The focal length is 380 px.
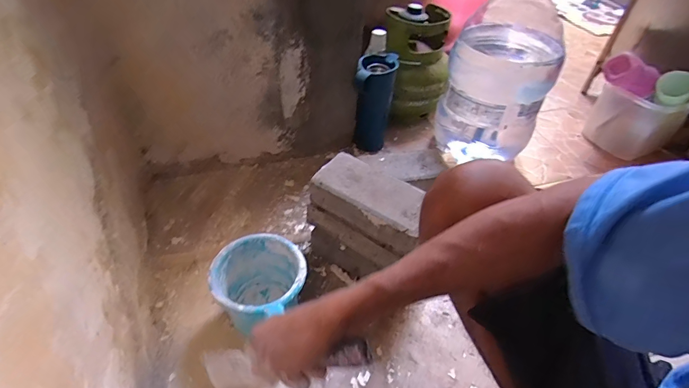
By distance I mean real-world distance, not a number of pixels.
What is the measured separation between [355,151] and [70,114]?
0.653m

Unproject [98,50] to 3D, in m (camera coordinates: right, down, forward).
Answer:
(-0.432, -0.253, 0.672)

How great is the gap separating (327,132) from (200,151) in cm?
30.8

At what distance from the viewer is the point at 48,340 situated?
36.7 cm

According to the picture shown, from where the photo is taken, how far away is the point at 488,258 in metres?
0.319

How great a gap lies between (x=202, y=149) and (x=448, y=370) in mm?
688

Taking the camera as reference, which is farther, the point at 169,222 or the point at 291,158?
the point at 291,158

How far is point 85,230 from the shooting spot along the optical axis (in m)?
0.499

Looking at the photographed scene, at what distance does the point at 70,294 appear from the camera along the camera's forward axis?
43.4 centimetres

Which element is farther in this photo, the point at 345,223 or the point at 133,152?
the point at 133,152

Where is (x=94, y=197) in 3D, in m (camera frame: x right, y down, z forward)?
(-0.348, 0.005, 0.533)

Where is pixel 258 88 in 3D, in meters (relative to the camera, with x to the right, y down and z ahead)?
(-0.185, -0.228, 0.825)

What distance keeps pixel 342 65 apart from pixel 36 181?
0.632 meters

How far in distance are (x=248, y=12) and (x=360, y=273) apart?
52.8 cm

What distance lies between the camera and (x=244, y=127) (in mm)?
882

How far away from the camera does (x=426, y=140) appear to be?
1.108 m

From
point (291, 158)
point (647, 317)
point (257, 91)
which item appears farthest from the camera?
point (291, 158)

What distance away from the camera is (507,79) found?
35.03 inches

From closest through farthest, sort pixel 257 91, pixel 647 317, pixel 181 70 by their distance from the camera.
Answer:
1. pixel 647 317
2. pixel 181 70
3. pixel 257 91

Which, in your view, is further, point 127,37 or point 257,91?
point 257,91

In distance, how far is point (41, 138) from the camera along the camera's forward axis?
0.426 m

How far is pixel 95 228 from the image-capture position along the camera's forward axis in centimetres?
52.7

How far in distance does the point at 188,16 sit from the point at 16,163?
422mm
